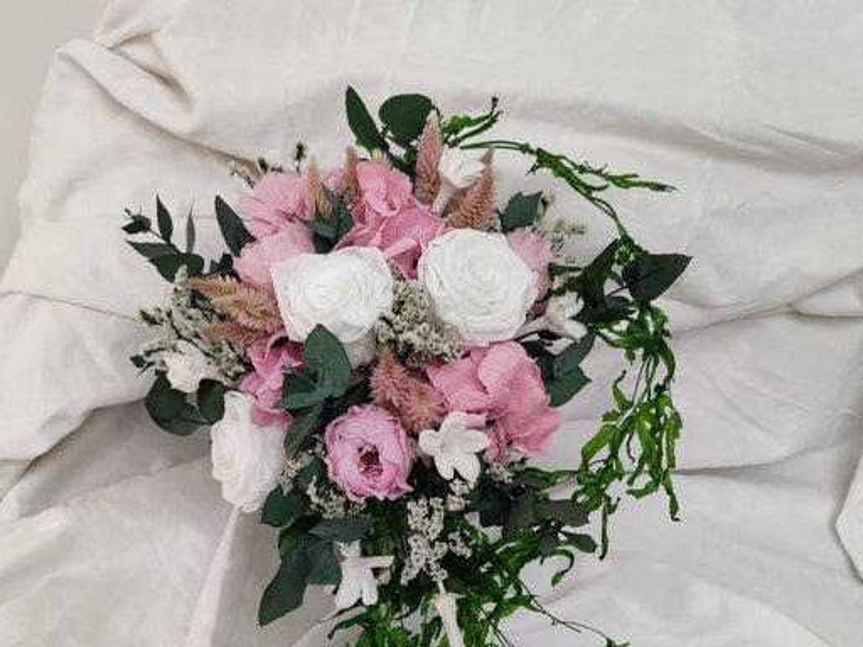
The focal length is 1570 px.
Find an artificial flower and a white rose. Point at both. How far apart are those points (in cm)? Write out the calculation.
Artificial flower: at (477, 285), depth ≈ 78.3 cm
White rose: at (246, 454), depth ≈ 81.5 cm
Difference in the image plane ≈ 14.5 cm
Depth difference = 81.5 - 78.3 = 3.2 cm
Straight-line distance = sqrt(difference in the image plane^2 + depth difference^2) = sqrt(14.5^2 + 3.2^2) = 14.8 cm
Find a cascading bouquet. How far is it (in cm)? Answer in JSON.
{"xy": [413, 420], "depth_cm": 80.6}
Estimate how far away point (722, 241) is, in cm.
97.7
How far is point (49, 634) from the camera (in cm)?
92.3
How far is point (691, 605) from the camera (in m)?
0.997
